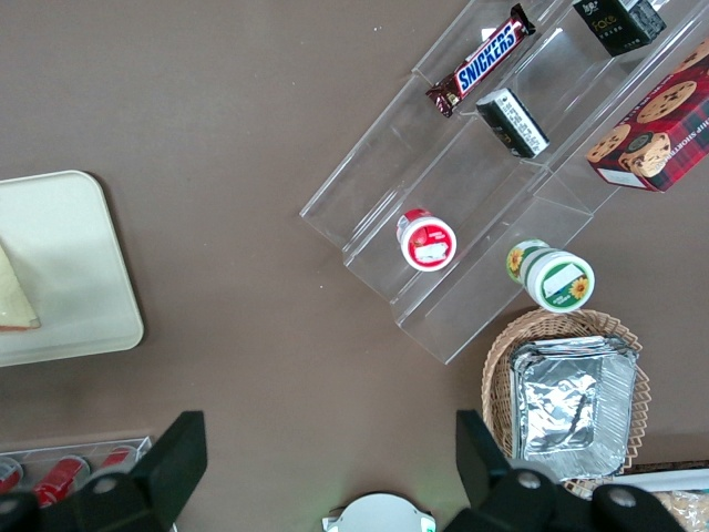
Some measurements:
How much distance separates the camera from the tan wicker basket, in metres? Reply in plain English. -> The tan wicker basket has a depth from the camera of 0.643 meters.
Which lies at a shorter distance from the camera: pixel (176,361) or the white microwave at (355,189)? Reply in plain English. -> I can't spot any white microwave.
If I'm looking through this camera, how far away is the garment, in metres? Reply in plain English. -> I don't see any garment in this image.
Is a cream tray visible? Answer yes or no. -> yes
Tell me how far into the scene pixel (410,276) sits, measured from the camera. (Unit: metres) Reply in plain English. -> The range from the camera to pixel (410,276) is 0.607 meters.
Point to the brown table. -> (245,143)
